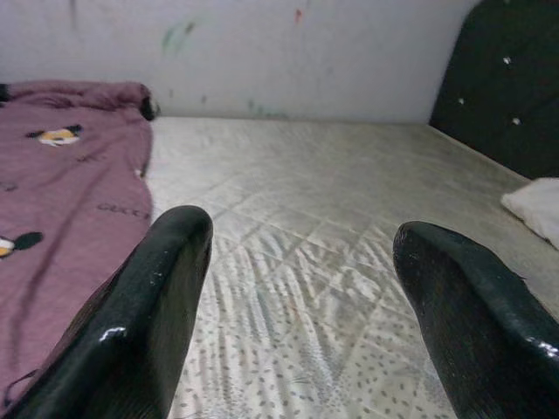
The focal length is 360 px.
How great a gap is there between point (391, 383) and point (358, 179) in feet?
2.156

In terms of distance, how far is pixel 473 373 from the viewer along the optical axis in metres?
0.067

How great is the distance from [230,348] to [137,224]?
33.1 centimetres

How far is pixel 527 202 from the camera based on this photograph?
935 millimetres

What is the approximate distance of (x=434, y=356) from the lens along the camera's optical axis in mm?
83

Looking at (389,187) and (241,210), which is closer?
(241,210)

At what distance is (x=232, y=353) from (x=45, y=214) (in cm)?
47.0

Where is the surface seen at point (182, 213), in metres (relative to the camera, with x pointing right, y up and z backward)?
(-0.026, -0.001, -0.094)

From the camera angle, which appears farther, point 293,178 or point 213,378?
point 293,178

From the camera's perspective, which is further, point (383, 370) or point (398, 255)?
point (383, 370)

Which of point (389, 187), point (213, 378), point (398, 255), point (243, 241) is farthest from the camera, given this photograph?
point (389, 187)

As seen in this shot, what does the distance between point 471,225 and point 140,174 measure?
84.1 centimetres

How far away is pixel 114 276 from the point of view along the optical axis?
0.221 ft

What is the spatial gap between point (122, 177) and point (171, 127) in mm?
436

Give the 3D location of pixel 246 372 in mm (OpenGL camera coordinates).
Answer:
(-47, -222, -479)

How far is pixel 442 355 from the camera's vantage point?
0.079 metres

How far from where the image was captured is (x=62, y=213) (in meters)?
0.688

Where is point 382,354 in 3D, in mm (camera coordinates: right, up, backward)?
(151, -220, -530)

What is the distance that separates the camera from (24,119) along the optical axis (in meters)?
1.017

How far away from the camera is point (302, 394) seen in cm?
46.1

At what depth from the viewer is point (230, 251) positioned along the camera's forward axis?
69.3 cm

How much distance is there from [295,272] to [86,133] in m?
0.750

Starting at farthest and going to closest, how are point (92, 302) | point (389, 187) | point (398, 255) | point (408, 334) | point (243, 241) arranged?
point (389, 187) → point (243, 241) → point (408, 334) → point (398, 255) → point (92, 302)
